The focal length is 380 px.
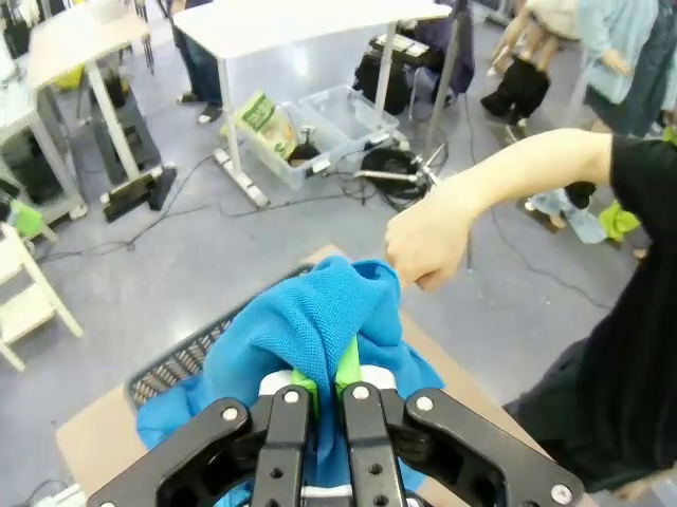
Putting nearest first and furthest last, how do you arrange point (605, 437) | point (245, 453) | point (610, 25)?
point (245, 453) → point (605, 437) → point (610, 25)

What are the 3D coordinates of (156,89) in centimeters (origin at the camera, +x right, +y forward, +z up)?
(-139.3, 248.9, 134.1)

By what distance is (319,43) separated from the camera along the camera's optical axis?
2945 millimetres

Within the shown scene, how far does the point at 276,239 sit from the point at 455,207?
142.4 cm

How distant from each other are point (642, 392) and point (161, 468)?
647mm

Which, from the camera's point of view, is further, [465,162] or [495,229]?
[465,162]

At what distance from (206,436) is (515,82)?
2.81 m

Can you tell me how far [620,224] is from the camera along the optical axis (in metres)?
1.79

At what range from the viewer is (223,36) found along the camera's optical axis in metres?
1.20

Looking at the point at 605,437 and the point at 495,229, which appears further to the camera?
the point at 495,229

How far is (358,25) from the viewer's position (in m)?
1.34

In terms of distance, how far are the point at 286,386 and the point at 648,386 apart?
59.9 cm

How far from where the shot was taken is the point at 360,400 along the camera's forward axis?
4.02 inches

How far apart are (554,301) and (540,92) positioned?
4.952 feet

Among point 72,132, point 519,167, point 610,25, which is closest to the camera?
point 519,167

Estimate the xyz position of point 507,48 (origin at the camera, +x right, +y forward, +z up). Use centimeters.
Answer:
(145.0, 271.1, 186.7)

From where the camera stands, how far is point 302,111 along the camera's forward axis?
2.08 m

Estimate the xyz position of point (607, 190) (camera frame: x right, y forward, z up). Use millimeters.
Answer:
(1827, 2124, 504)

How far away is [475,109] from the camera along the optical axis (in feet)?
8.21

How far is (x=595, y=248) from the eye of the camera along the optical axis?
6.135 ft

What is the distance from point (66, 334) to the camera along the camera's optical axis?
1.40 m

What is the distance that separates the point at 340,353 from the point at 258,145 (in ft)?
6.59

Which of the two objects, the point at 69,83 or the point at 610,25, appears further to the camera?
the point at 69,83
